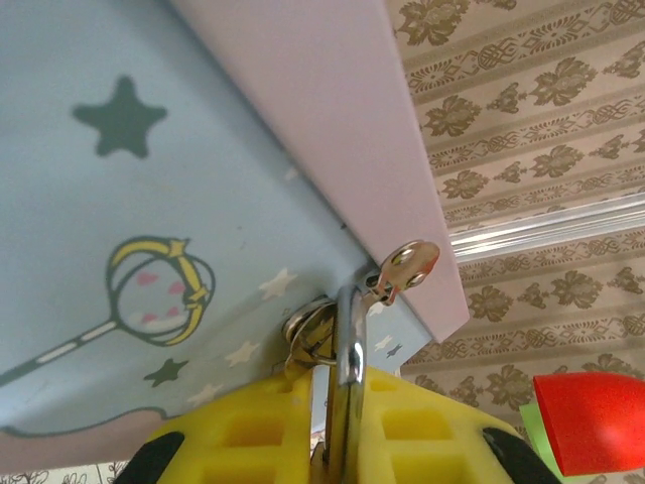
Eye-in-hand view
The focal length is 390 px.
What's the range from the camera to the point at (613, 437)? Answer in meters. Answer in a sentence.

Measured from the camera, the point at (613, 437) is 0.309 m away.

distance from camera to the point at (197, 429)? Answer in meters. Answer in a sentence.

From where the picture was taken, the point at (197, 429) is about 0.065 m away.

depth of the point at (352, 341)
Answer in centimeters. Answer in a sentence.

The point at (352, 341) appears at a camera distance of 7.0 cm.

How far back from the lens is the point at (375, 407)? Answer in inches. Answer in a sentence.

From the lens, the point at (375, 407) is about 2.8 in away.

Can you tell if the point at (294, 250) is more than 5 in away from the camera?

no

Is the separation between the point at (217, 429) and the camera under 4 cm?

no

